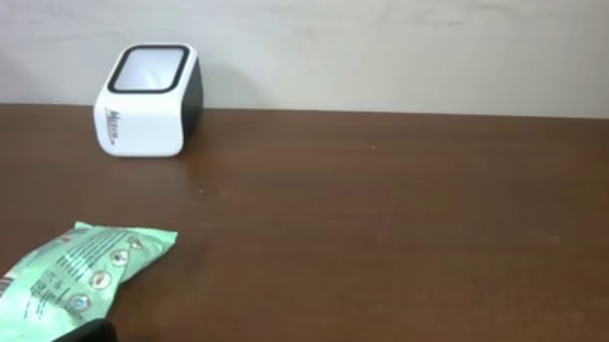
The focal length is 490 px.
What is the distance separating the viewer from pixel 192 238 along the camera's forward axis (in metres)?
0.416

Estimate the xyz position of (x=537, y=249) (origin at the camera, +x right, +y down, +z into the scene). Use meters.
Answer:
(0.187, 0.063, 0.374)

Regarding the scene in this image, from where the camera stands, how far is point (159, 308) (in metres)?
0.350

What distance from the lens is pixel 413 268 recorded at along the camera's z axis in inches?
14.39

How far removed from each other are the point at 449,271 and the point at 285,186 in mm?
185

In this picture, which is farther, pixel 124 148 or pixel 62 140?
pixel 62 140

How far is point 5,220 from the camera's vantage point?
456 millimetres

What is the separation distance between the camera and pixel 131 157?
1.792 ft

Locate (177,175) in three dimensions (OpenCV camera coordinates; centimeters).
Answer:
(-12.5, 0.4, 50.8)

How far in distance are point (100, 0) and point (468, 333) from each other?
55.0cm

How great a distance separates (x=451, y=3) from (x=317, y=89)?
0.191 meters

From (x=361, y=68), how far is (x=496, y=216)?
264 mm

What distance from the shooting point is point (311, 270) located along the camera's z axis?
372mm

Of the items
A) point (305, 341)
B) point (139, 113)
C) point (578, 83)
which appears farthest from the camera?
point (578, 83)

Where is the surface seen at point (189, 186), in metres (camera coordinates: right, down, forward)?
(-0.109, 0.014, 0.489)

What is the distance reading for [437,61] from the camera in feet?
1.879

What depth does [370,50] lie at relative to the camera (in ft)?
1.905

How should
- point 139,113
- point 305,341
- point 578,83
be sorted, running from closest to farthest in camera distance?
point 305,341 → point 139,113 → point 578,83

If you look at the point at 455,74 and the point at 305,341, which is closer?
the point at 305,341

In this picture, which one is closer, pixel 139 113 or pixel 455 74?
pixel 139 113

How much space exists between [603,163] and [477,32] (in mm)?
203

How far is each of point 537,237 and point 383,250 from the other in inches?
5.13

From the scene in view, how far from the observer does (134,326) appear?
1.110 ft
